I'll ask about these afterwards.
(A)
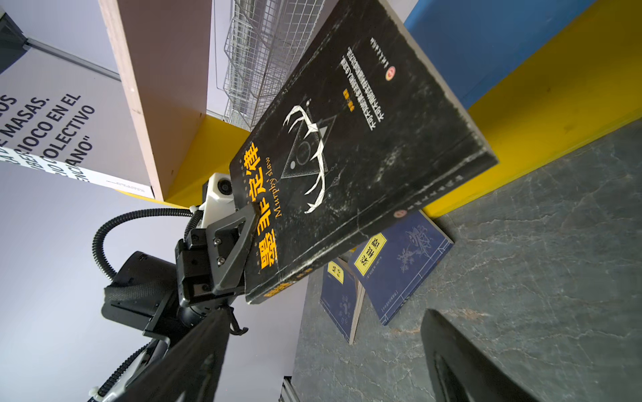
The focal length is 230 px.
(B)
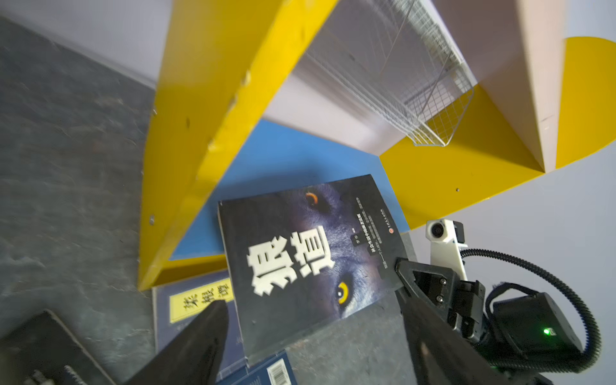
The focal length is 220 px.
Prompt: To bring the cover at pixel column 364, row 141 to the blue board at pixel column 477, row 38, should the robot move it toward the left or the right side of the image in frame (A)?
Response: right

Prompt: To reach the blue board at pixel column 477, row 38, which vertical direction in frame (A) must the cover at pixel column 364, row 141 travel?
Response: up

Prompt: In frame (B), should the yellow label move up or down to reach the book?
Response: up

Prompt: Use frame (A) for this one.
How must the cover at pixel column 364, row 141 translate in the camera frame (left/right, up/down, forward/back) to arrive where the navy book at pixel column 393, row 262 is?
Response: right: 98 mm; down: 138 mm; forward: 264 mm

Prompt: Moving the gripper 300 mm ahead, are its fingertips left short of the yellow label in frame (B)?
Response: no

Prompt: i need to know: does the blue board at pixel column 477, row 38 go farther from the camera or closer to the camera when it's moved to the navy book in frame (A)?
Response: farther

